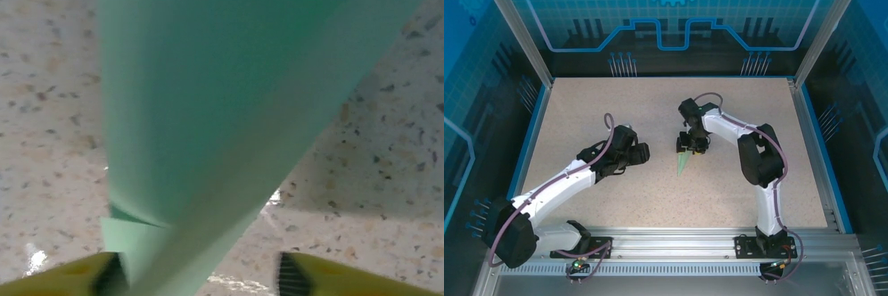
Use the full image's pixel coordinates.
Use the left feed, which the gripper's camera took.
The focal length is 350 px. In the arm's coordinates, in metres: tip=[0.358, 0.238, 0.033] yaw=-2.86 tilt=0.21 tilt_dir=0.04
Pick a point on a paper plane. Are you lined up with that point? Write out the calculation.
Paper plane: at (212, 83)
Spot straight below the gripper: (213, 223)
Error right in the picture ≈ -0.001 m
Error up in the picture ≈ 0.045 m
Picture right, in the arm's axes = (cos(yaw), sin(yaw)) = (cos(-2.86), sin(-2.86)) = (-0.961, -0.278)
Picture up, in the arm's axes = (-sin(yaw), cos(yaw)) = (0.278, -0.961)
Move = error right * picture right + error up * picture up = -0.001 * (-0.961, -0.278) + 0.045 * (0.278, -0.961) = (0.013, -0.043) m
Goal = tip + move = (0.358, 0.238) + (0.013, -0.043) = (0.371, 0.195) m
Distance to move = sqrt(0.013^2 + (-0.043)^2) = 0.045 m
Lined up (within 0.02 m)? 0.045 >= 0.02, so no
